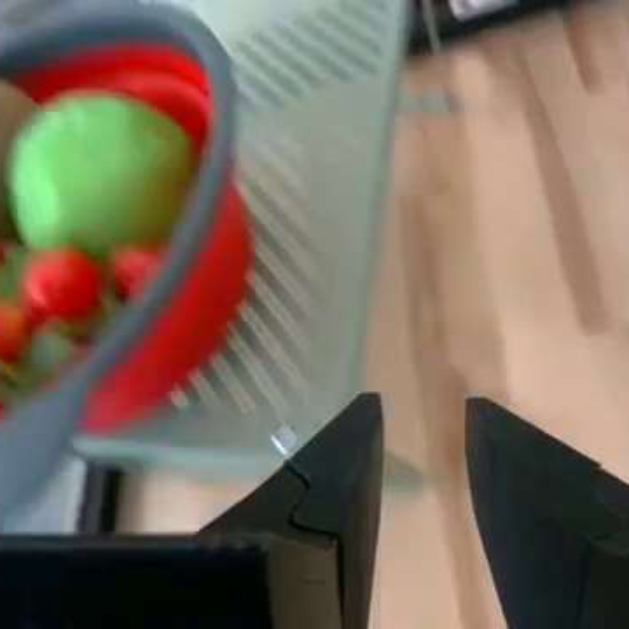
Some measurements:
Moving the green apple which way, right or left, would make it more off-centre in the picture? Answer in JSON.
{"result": "left"}
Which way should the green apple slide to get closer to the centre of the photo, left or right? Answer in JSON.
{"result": "right"}
